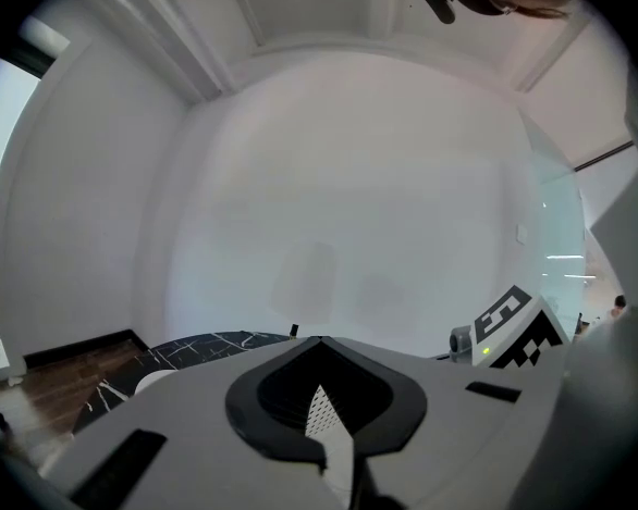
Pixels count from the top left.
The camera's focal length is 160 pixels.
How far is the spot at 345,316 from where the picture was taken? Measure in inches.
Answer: 24.9 inches
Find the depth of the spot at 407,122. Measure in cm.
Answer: 62.0 centimeters
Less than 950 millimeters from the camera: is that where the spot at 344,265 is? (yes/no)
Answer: yes
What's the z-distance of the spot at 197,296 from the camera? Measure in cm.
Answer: 72.4 centimeters
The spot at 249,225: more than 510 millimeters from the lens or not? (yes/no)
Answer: yes
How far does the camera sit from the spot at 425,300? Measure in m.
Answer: 0.594 meters
